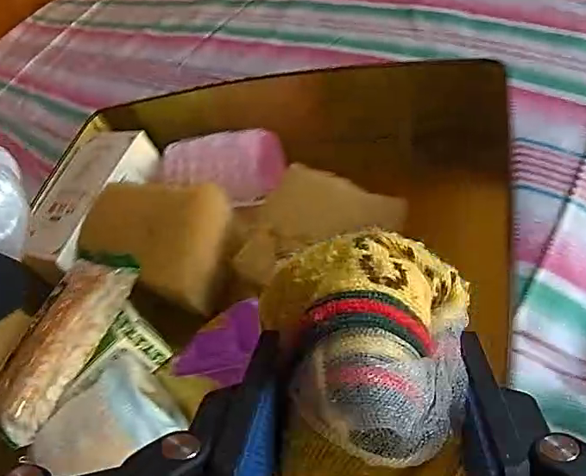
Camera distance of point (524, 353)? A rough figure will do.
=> 20 centimetres
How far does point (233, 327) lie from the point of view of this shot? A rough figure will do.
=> 20 centimetres
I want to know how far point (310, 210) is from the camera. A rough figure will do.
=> 24 centimetres
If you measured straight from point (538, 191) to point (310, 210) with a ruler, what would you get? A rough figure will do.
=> 11 centimetres
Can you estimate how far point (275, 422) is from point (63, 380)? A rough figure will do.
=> 15 centimetres
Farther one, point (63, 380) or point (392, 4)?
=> point (392, 4)
